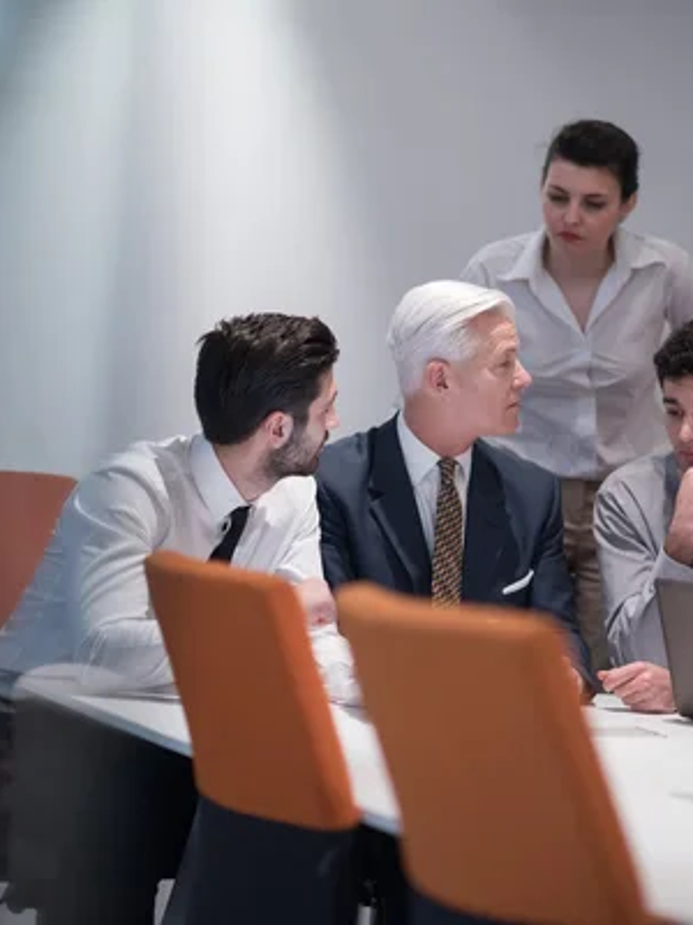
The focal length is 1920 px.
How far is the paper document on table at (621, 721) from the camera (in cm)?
373.0
